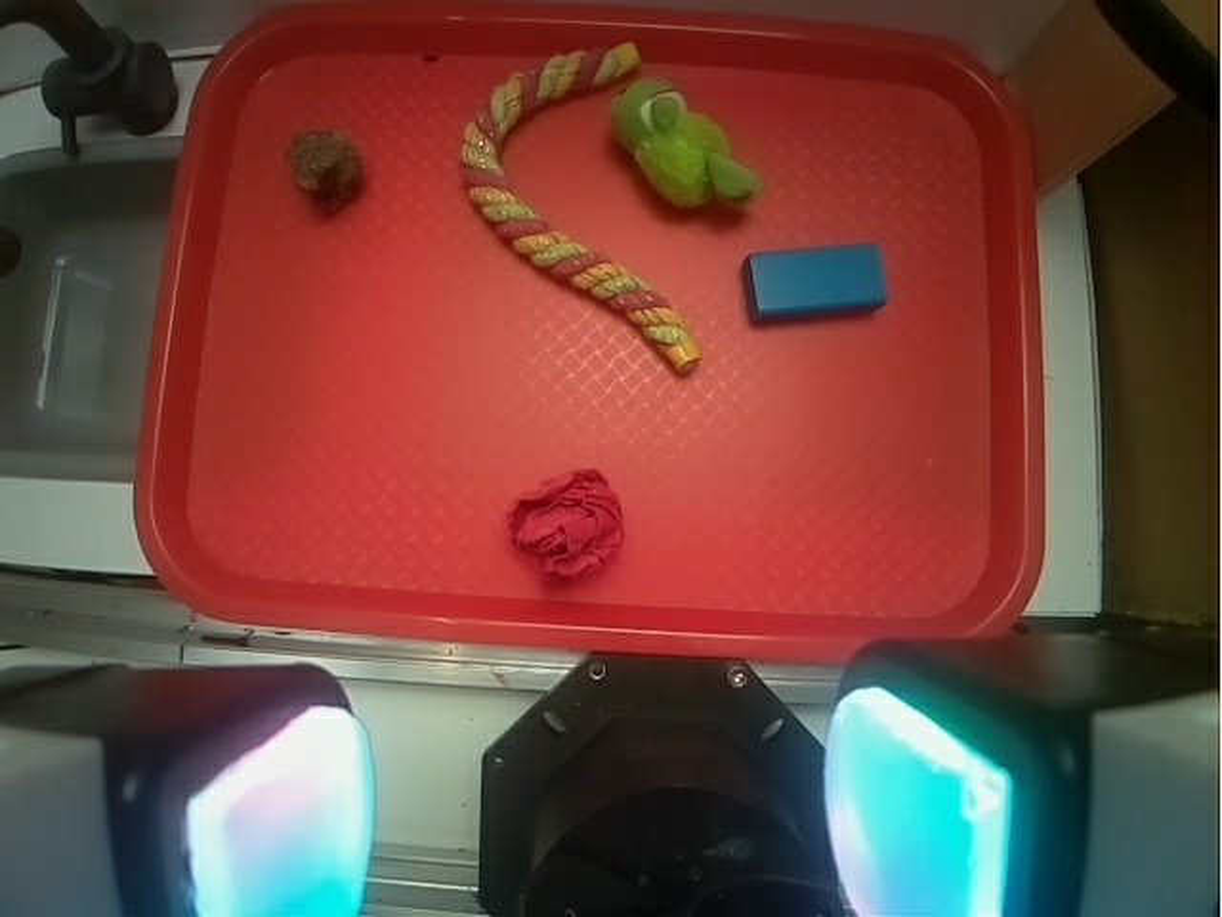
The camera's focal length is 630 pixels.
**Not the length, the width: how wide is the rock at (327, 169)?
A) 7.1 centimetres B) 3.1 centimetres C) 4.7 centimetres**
B

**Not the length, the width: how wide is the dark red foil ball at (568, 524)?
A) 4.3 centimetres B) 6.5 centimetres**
A

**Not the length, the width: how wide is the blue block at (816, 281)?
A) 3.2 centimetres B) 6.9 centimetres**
A

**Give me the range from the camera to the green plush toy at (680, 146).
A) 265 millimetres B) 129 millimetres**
A

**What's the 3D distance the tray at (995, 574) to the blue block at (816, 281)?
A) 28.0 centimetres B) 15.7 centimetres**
B

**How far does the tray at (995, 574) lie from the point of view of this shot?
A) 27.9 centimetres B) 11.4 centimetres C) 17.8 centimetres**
A

